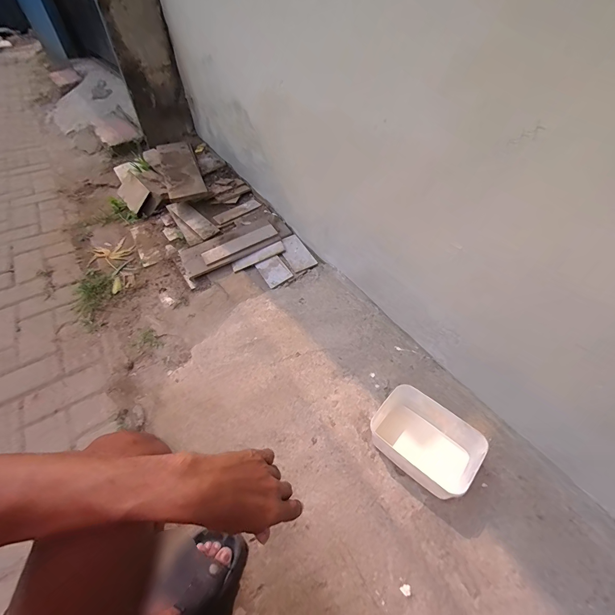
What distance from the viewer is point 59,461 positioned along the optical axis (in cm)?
27.8

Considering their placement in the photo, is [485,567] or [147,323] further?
[147,323]

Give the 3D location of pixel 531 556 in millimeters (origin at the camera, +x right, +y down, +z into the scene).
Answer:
(392, 435, 563)

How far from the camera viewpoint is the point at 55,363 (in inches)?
37.93

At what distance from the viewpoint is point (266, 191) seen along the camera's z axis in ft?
4.321

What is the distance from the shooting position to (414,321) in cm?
82.7

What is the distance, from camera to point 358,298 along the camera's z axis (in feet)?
3.243

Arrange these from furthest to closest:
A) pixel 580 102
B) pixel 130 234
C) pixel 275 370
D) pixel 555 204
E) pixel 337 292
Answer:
pixel 130 234
pixel 337 292
pixel 275 370
pixel 555 204
pixel 580 102

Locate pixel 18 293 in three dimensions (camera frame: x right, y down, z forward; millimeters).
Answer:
(-1090, -51, 1214)

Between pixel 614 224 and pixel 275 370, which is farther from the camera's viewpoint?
pixel 275 370

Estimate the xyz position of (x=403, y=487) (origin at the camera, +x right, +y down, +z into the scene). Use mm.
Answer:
(192, 359, 643)

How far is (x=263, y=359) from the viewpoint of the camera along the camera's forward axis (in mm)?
877

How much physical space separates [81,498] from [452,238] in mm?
689

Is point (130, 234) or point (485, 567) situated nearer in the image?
point (485, 567)

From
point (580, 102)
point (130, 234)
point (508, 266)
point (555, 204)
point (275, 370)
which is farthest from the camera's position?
point (130, 234)

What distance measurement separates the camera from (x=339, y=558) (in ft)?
1.901

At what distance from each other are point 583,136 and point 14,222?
82.31 inches

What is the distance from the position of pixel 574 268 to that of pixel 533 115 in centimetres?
25.1

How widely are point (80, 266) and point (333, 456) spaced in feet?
4.060

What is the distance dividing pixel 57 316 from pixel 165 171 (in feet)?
2.604

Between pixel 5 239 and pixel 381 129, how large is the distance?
68.20 inches

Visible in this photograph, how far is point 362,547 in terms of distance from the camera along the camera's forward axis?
0.587 meters

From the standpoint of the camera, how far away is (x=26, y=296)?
3.939 feet
